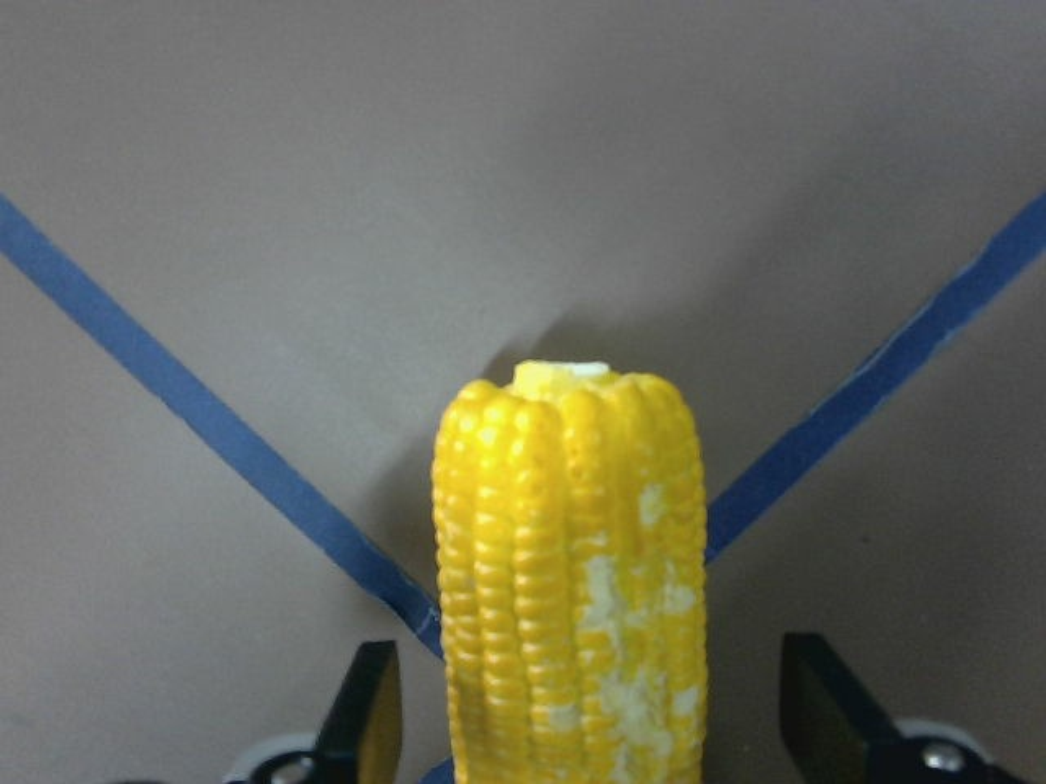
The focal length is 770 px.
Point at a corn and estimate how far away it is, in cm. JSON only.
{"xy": [567, 477], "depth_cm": 13.3}
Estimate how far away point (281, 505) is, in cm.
18.9
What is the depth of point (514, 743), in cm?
14.2
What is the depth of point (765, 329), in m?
0.180
